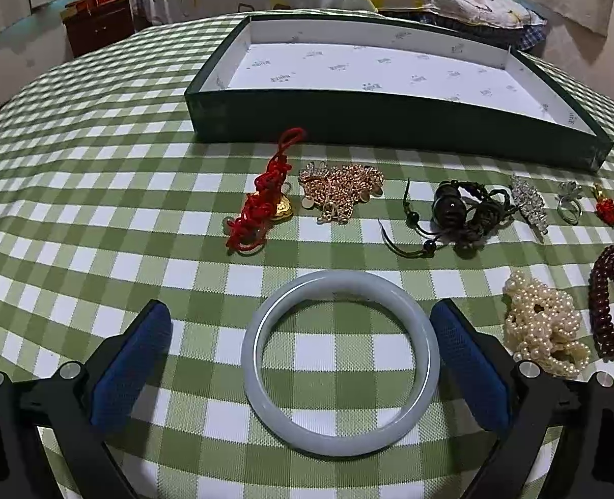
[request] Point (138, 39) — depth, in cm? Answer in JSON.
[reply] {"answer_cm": 35.0}
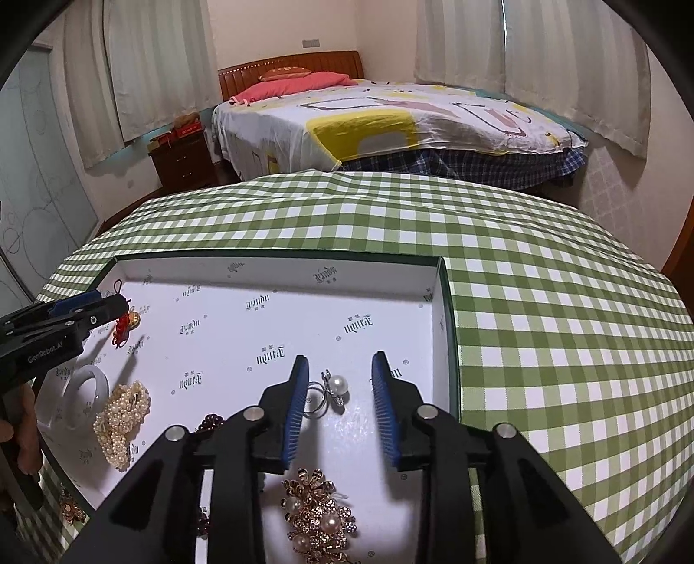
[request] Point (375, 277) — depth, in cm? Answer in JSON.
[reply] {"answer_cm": 17.4}
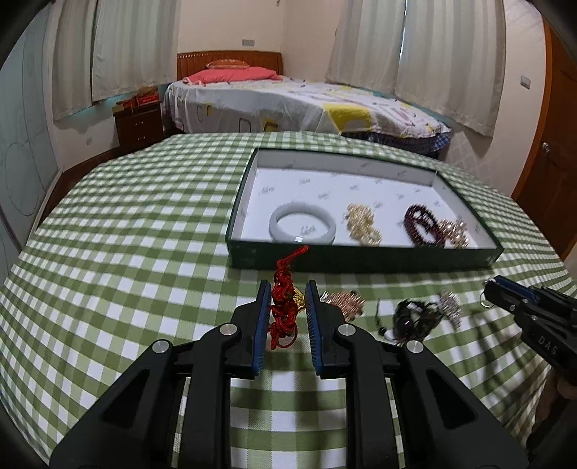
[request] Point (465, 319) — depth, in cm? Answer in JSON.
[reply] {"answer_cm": 15.1}
